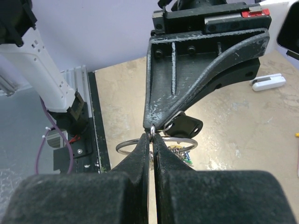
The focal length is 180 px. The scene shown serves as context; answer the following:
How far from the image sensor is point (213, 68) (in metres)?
0.15

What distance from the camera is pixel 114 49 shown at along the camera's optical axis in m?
0.73

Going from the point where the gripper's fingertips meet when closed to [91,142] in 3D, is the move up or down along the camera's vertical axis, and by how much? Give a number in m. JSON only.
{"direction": "down", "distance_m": 0.071}

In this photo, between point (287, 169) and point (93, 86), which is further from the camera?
point (93, 86)

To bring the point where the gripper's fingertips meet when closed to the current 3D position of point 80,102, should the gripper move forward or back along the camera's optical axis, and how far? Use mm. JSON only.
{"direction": "forward", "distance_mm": 356}

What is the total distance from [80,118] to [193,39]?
0.45m

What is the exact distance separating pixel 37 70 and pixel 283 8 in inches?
15.09

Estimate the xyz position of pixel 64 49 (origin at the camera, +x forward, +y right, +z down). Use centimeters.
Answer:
(67.4, -32.6, -24.0)

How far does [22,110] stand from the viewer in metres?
0.66

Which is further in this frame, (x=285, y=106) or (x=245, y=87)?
(x=245, y=87)

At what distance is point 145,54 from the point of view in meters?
0.79

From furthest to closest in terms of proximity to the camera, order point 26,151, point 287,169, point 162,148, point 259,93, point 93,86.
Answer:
point 93,86, point 259,93, point 26,151, point 287,169, point 162,148

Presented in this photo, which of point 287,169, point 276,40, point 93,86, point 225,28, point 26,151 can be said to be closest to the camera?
point 225,28

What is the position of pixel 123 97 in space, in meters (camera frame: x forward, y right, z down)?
(0.648, -0.102, -0.059)

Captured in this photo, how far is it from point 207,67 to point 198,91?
0.02 m

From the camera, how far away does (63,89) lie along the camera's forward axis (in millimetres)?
424

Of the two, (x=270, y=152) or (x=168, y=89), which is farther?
(x=270, y=152)

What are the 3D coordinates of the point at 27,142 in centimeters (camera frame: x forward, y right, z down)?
(57.7, -39.9, 9.0)

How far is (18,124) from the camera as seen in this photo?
2.039 ft

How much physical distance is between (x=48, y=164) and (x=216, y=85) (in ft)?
1.78

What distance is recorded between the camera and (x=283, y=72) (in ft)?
2.11

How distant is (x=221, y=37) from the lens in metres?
0.15

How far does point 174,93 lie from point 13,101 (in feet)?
2.48

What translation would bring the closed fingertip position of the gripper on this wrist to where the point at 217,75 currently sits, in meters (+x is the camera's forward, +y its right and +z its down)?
(0.017, 0.060, -0.051)

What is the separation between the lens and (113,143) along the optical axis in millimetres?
553

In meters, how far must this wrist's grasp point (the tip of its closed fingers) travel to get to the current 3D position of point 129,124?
0.44

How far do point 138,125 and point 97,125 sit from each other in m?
0.13
